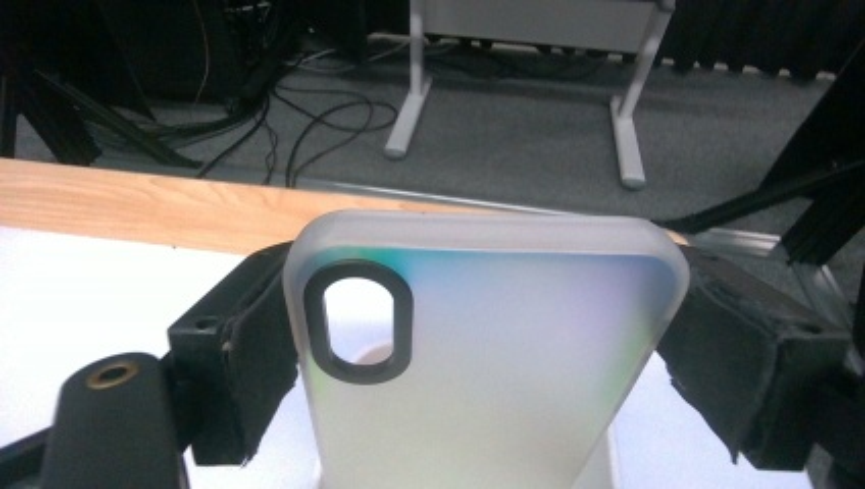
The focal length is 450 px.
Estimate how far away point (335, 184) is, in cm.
137.8
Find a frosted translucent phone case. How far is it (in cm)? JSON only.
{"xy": [539, 298], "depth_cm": 7.3}
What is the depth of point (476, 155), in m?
1.49
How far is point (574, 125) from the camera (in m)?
1.62
